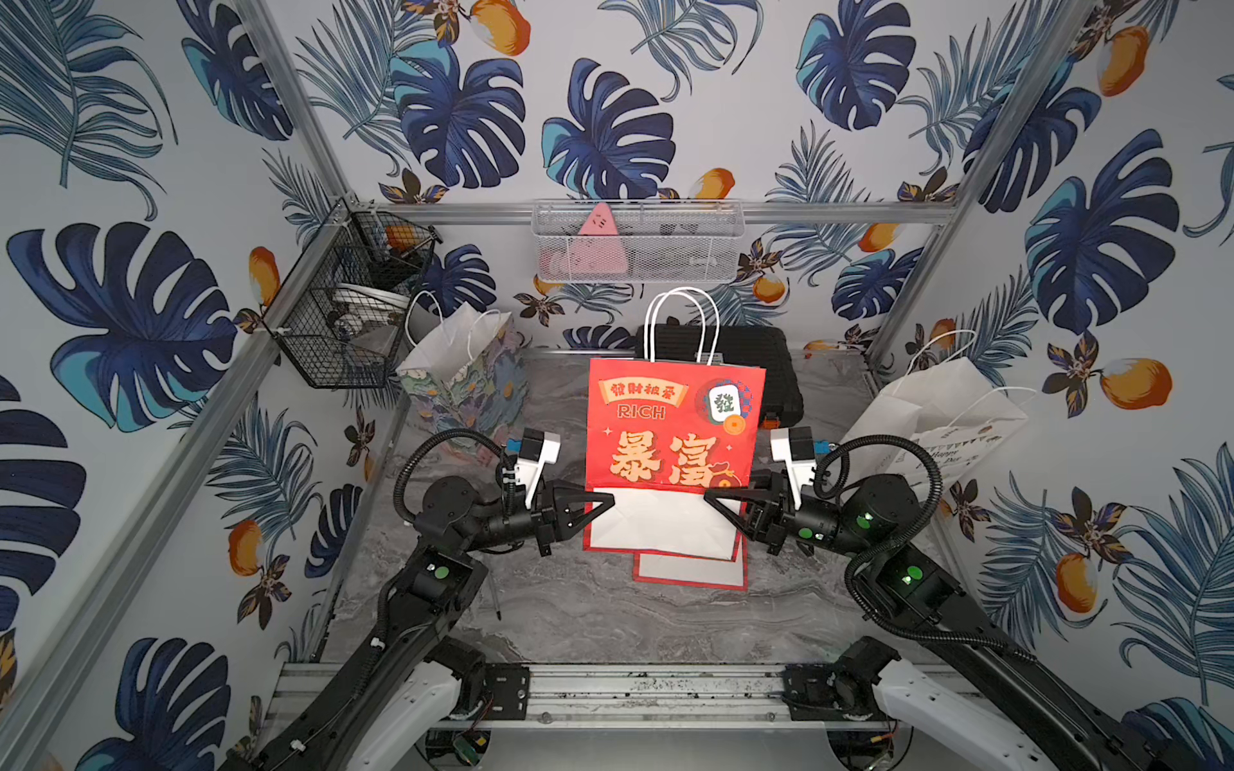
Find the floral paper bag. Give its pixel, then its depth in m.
(468, 363), 0.857 m
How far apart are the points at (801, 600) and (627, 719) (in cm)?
36.1
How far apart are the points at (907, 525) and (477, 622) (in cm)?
69.1
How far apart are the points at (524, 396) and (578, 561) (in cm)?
40.4
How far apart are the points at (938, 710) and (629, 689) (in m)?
0.425
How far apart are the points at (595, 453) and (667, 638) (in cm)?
41.7
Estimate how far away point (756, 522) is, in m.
0.580
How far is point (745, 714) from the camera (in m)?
0.752
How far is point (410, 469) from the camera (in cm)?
47.4
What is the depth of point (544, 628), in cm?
83.0
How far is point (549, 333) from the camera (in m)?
1.246
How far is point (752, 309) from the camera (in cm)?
117.9
